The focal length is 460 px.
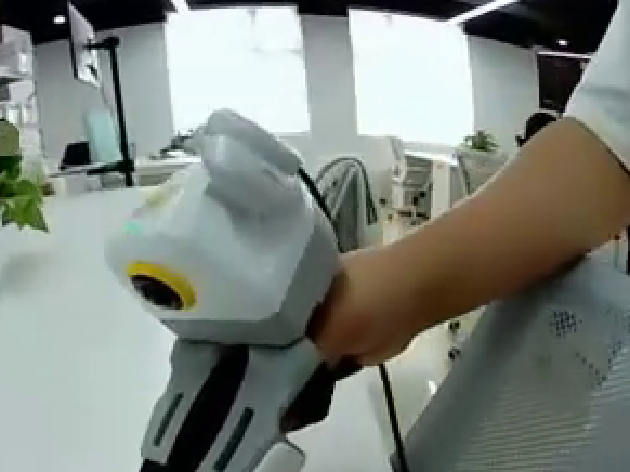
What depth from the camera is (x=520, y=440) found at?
237mm

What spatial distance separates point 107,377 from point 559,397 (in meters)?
0.386

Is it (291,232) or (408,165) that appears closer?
(291,232)

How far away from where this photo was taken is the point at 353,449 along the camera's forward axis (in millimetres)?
321

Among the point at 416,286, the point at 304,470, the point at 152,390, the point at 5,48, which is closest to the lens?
the point at 416,286

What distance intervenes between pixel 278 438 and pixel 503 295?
6.87 inches

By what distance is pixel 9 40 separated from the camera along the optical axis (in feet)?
11.855

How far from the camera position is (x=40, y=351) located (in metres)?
0.428

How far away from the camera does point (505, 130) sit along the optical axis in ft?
20.007

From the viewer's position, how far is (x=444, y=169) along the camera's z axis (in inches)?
177.27

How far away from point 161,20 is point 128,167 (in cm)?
413.9

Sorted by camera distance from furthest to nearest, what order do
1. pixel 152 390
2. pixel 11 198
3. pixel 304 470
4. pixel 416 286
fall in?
1. pixel 11 198
2. pixel 152 390
3. pixel 304 470
4. pixel 416 286

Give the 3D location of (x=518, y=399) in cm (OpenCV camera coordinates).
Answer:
(13.3, 8.8, 25.5)

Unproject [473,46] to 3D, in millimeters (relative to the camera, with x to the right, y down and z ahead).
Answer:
(2392, -2743, 5898)

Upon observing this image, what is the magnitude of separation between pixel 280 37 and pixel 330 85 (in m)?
0.851

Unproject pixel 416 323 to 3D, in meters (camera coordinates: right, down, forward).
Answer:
(0.053, 0.041, 0.228)

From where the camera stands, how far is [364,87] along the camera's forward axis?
18.919 feet

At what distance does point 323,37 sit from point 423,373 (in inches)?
186.04

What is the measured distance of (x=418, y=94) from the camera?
19.255 feet

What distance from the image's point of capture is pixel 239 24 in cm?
539.8

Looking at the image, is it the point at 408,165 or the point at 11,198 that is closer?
the point at 11,198

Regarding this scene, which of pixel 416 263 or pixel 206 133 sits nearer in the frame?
pixel 206 133

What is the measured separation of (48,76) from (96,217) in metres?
4.898
